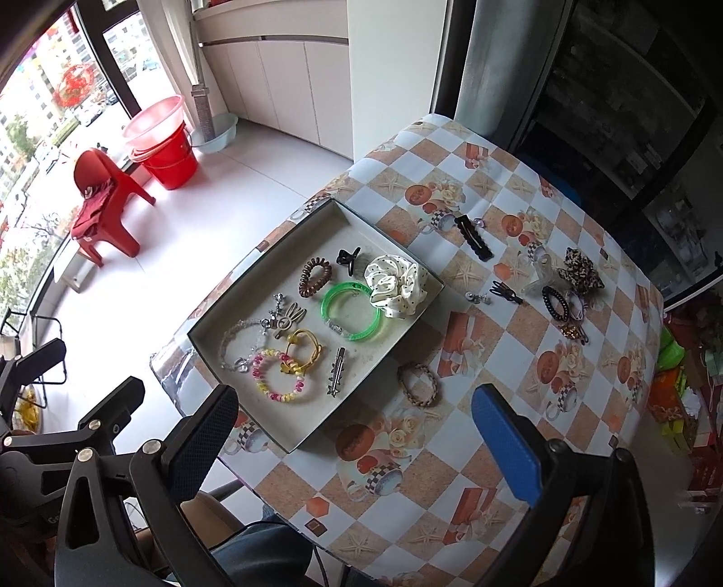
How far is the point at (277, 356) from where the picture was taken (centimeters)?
Roughly 35.2 cm from the viewpoint.
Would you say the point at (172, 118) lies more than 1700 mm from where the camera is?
No.
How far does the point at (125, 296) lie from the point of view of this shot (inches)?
That's 40.2 in.
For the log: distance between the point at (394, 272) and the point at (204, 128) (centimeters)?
~156.6 cm
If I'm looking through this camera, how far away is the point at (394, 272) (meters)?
0.370 m, roughly.
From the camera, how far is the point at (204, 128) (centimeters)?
About 117.6 cm.
